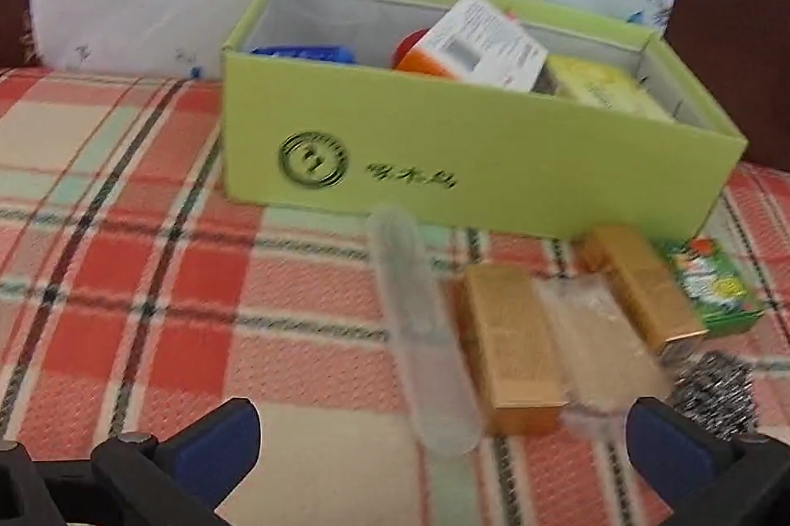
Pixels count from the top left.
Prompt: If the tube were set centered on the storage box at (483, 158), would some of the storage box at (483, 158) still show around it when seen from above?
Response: yes

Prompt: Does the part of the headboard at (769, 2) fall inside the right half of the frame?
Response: yes

